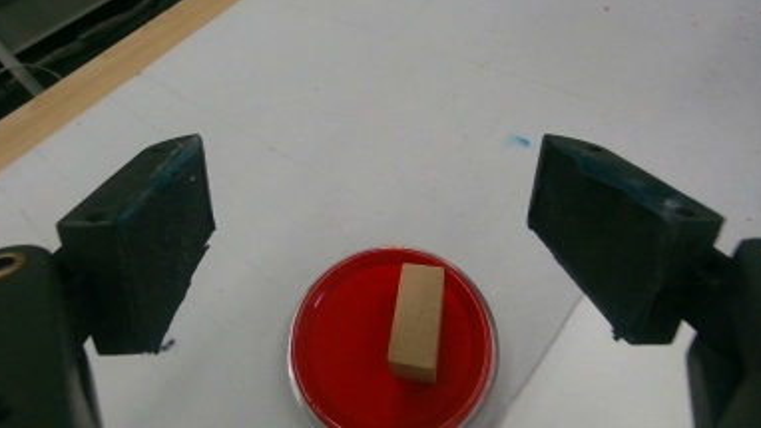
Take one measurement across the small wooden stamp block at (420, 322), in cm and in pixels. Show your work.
True span ≈ 1.5 cm
Opposite edges: (393, 320), (441, 325)
Apparent span = √((441 − 393)² + (325 − 320)²) = 48 px
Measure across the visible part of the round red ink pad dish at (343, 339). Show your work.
True span ≈ 7.7 cm
Opposite edges: (289, 337), (495, 337)
Apparent span = 495 − 289 = 206 px
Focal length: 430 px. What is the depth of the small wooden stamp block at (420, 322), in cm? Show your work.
Depth = focal length × true span / apparent span = 430 × 1.5 / 48 = 13.4 cm
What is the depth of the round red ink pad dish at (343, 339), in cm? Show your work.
Depth = focal length × true span / apparent span = 430 × 7.7 / 206 = 16.1 cm
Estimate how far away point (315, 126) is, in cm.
25.9
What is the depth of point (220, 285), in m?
0.206
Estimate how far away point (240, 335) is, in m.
0.189
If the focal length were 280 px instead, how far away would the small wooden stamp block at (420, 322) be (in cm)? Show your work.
Depth = focal length × true span / apparent span = 280 × 1.5 / 48 = 8.8 cm
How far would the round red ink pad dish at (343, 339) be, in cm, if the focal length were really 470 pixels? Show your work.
Depth = focal length × true span / apparent span = 470 × 7.7 / 206 = 17.6 cm
